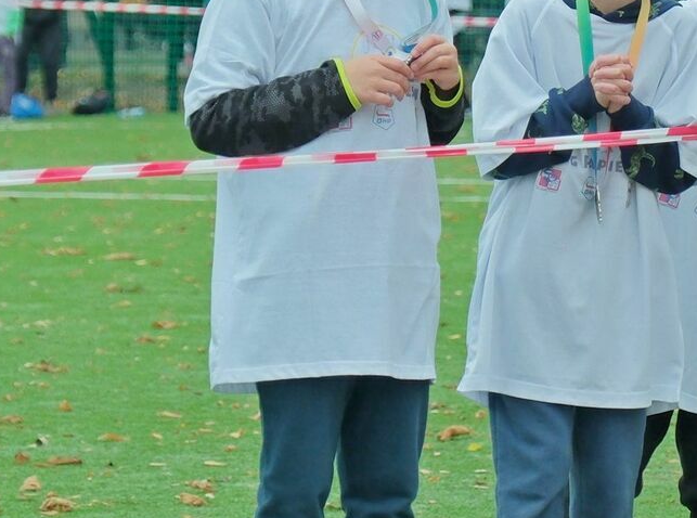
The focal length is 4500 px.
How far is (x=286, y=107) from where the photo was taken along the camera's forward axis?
883 centimetres

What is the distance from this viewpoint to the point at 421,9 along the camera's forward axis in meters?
9.36

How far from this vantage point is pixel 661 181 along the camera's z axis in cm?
945

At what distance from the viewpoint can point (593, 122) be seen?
9.42 metres

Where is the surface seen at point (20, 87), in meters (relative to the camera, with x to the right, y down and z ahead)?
(-3.55, -1.86, 48.74)

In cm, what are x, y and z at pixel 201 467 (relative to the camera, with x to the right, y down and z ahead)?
(-50, 71, 1537)

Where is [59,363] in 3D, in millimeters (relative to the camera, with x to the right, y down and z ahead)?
(-1257, 454, 19585)

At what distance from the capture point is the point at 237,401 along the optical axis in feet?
58.4

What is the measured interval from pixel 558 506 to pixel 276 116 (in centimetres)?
126

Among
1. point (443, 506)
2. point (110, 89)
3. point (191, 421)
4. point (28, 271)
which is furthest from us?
point (110, 89)

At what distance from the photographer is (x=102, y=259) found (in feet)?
86.6

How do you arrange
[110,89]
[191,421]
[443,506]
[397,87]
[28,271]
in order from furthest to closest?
[110,89]
[28,271]
[191,421]
[443,506]
[397,87]

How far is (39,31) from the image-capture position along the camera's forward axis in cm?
4914

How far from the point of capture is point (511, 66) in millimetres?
9511

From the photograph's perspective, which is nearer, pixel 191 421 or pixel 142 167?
pixel 142 167

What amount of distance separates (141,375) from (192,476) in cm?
392

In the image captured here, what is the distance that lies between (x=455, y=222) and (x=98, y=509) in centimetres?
1514

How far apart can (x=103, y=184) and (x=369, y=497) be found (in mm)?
26138

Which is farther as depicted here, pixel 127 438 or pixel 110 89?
pixel 110 89

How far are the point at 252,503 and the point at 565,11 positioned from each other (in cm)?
485

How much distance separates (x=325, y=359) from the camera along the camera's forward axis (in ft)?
29.3

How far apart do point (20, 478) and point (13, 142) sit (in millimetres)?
25693

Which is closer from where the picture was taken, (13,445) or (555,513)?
(555,513)
